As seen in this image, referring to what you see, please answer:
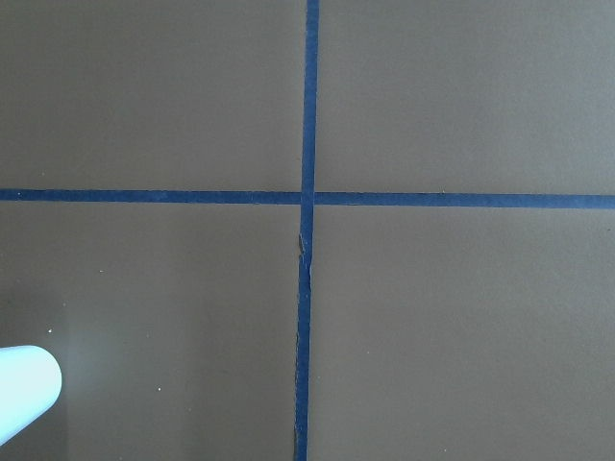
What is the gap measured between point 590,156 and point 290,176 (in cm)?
22.6

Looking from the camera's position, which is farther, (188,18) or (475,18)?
(188,18)

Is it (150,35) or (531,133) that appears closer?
(531,133)

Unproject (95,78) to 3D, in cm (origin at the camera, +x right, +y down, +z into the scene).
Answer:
(-17.8, -12.6, 37.1)

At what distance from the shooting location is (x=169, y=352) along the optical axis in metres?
0.359

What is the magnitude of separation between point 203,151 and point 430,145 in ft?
0.590

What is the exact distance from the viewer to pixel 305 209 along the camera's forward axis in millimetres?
351

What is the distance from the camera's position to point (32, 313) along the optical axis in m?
0.372

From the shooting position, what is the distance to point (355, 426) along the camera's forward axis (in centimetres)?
34.3

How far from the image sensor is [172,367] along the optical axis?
0.359 m

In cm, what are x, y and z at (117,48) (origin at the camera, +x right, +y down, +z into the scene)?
(-15.9, -15.1, 37.0)

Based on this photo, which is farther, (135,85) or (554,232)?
(135,85)

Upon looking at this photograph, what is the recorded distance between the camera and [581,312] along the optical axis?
32.9 centimetres

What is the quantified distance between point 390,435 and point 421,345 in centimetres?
7.3

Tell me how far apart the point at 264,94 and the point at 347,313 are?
18.6cm

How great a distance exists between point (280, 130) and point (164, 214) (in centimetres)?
11.6

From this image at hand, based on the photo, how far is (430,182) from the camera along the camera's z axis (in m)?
0.342

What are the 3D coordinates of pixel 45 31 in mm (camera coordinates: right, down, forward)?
(-224, -169, 377)

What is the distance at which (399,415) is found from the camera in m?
0.340

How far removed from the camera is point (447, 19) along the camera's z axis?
1.127ft

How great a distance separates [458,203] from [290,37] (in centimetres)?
18.6
